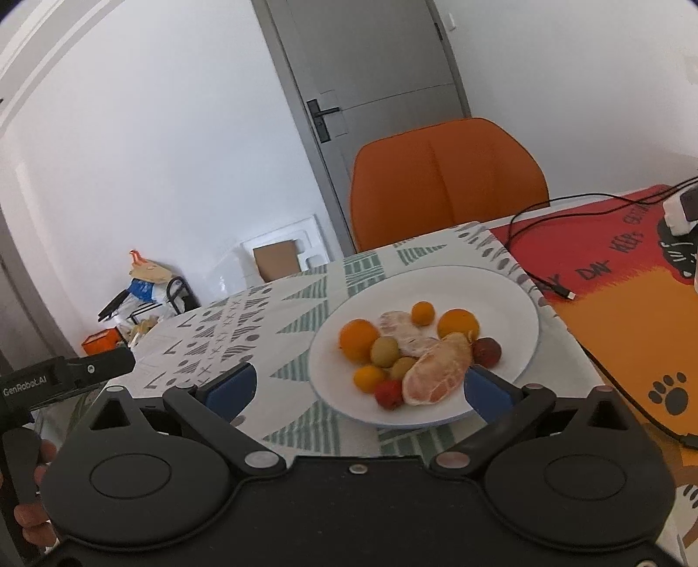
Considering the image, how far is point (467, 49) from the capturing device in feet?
3.75

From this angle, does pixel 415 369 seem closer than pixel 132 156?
Yes

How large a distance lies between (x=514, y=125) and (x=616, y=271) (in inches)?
41.91

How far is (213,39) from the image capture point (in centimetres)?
121.9

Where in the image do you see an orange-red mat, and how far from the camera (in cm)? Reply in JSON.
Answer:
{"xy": [611, 279], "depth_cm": 29.1}

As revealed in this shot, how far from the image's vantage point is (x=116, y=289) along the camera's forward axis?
1863 millimetres

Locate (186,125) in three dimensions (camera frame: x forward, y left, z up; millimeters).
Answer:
(1438, 940, 887)

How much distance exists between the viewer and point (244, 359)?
14.77 inches

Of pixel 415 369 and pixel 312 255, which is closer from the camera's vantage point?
pixel 415 369

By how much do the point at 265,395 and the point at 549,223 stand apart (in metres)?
0.47

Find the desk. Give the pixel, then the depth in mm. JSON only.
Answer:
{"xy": [261, 314], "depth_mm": 470}

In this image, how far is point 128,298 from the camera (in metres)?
1.70

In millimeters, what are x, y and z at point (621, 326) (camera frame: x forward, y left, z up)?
(235, -251, -36)

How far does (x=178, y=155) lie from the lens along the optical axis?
151.1cm

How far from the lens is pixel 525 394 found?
0.09m

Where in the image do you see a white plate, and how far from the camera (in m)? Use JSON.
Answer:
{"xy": [501, 300], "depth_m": 0.283}

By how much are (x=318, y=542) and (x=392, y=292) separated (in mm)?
324

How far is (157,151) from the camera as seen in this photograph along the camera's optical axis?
4.865ft

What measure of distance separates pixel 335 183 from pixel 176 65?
1165 mm

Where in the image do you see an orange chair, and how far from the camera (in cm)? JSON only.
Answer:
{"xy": [444, 174], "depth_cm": 74.1}

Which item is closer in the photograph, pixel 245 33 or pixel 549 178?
pixel 549 178

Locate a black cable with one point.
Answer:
(560, 290)
